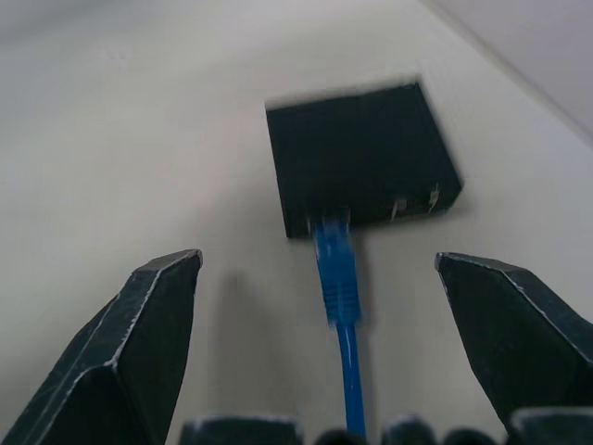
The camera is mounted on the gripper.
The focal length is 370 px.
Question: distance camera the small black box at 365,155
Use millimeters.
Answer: 115 mm

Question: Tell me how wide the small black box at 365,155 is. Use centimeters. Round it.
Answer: 5 cm

